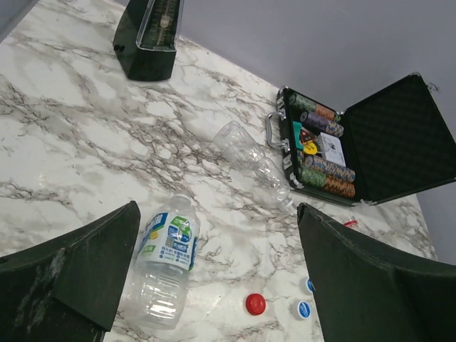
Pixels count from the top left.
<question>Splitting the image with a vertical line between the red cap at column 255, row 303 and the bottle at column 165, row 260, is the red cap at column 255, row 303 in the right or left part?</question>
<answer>right</answer>
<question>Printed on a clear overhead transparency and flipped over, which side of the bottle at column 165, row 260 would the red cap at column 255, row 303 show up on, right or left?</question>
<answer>left</answer>
